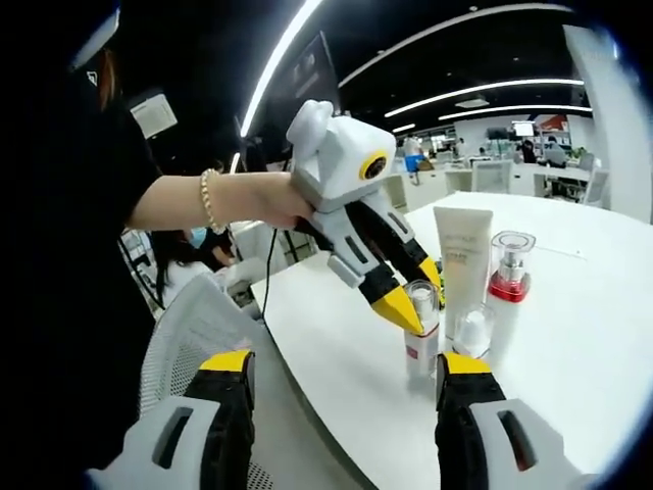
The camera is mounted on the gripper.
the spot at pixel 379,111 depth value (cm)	439.8
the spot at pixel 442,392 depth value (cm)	7.4
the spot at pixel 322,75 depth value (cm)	54.1
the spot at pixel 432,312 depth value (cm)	16.5
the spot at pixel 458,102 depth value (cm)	372.4
